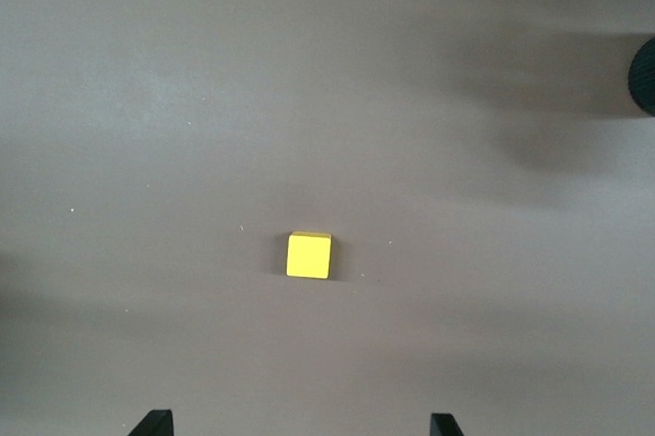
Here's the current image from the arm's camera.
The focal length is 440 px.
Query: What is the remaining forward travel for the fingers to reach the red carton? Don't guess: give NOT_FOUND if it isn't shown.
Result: NOT_FOUND
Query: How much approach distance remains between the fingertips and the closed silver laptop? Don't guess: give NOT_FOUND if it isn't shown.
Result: NOT_FOUND
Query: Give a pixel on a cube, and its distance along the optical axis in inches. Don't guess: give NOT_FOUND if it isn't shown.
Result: (307, 254), 20.5 inches
